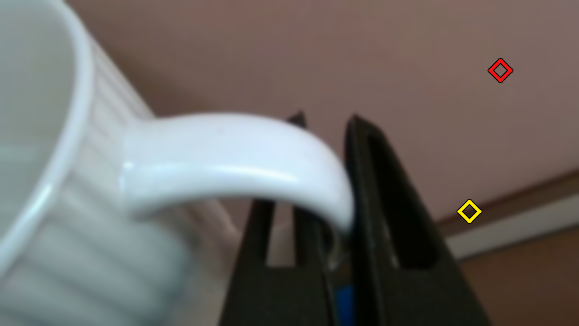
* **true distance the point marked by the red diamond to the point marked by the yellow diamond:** 22.4 centimeters
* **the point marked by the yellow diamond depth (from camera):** 50.9 centimeters
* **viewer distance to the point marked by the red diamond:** 32.8 centimeters
